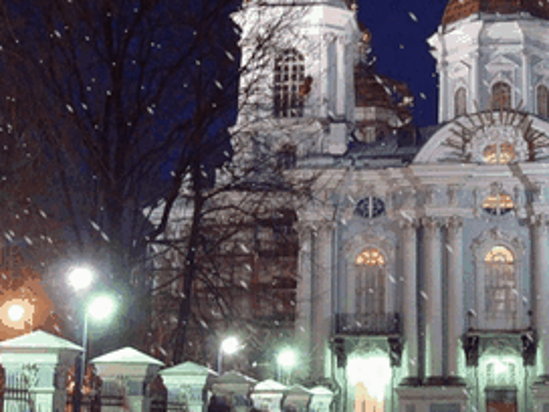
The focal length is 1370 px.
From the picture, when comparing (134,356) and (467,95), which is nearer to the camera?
(134,356)

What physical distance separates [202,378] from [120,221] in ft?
9.94

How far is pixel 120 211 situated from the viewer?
2150 centimetres

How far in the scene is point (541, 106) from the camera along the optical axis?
185 ft

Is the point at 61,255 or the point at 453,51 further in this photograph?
the point at 453,51

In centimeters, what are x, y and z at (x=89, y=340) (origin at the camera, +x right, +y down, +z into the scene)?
(-293, 213, 2241)

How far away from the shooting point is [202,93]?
22207 millimetres

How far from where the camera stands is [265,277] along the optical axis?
54.0 metres

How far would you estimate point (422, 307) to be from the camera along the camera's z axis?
2009 inches

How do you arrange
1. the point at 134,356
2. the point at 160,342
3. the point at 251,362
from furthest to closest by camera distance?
the point at 251,362, the point at 160,342, the point at 134,356

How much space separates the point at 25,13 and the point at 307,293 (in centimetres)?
4451

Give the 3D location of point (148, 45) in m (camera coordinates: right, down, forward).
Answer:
(-1.99, -2.54, 21.84)

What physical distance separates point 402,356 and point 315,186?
7090 millimetres

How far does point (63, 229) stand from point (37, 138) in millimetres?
12862

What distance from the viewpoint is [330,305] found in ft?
171

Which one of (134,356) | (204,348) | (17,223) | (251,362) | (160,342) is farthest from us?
(251,362)

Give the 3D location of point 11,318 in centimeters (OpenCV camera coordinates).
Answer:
(-540, 229, 2905)

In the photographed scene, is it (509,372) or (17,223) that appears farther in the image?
(509,372)

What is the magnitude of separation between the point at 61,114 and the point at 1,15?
1101 mm

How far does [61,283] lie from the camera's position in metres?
29.4

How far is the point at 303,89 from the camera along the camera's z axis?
4964 centimetres

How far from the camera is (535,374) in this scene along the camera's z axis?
49.5 metres

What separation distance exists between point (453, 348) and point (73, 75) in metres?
31.5
